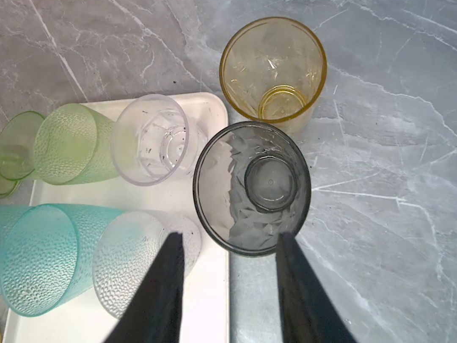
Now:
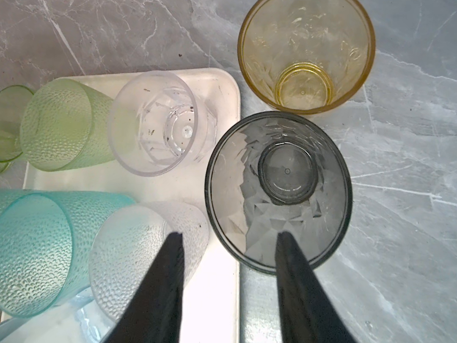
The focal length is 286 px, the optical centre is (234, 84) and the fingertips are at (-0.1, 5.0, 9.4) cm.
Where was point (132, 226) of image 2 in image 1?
[131, 235]
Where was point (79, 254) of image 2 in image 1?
[83, 257]
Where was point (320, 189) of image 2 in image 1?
[297, 197]
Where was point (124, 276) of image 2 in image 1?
[123, 280]
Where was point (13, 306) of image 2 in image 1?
[23, 308]
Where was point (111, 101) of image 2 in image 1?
[113, 123]
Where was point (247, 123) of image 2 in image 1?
[228, 132]
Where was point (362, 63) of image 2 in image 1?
[318, 80]
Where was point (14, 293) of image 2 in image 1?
[23, 297]
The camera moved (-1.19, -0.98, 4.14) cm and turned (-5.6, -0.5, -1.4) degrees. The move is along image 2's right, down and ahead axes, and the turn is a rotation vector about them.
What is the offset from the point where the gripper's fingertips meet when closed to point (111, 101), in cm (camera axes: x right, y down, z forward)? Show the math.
In image 1: (113, 123)
Lens distortion: small
Corrected for the turn = (113, 123) rotated by (5.6, 0.5, 1.4) degrees = (116, 92)
Disparity in y = 92 − 101 = -9 px, too small to triangulate
Depth by eye ≈ 28.0 cm
Right of the camera = (x − centre x) × depth ÷ focal length = (111 − 234) × 28.0 ÷ 286 = -12.0 cm
Down from the camera = (y − centre y) × depth ÷ focal length = (101 − 84) × 28.0 ÷ 286 = 1.7 cm
From the fingertips = (right, down, depth) − fingertips = (-12.0, 1.7, 28.0) − (-0.1, 5.0, 9.4) = (-11.9, -3.3, 18.6) cm
Between the fingers? no
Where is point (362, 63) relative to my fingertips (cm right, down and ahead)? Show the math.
In image 1: (318, 80)
Lens distortion: small
Corrected for the turn = (318, 80) rotated by (5.6, 0.5, 1.4) degrees = (322, 54)
Disparity in x = 322 − 362 = -40 px
Pixels from centre = 322 − 234 = 88 px
Depth = (focal length × move right − pixels from centre × move ahead) ÷ disparity = (286 × (-1.19) − 88 × 4.14) ÷ (-40) = (-340.34 − 364.32) ÷ (-40) = -704.66 ÷ (-40) = 17.6 cm
Right of the camera = (x − centre x) × depth ÷ focal length = (362 − 234) × 17.6 ÷ 286 = 7.9 cm
Down from the camera = (y − centre y) × depth ÷ focal length = (63 − 84) × 17.6 ÷ 286 = -1.3 cm
From the fingertips = (right, down, depth) − fingertips = (7.9, -1.3, 17.6) − (-0.1, 5.0, 9.4) = (8.0, -6.3, 8.2) cm
Between the fingers? no
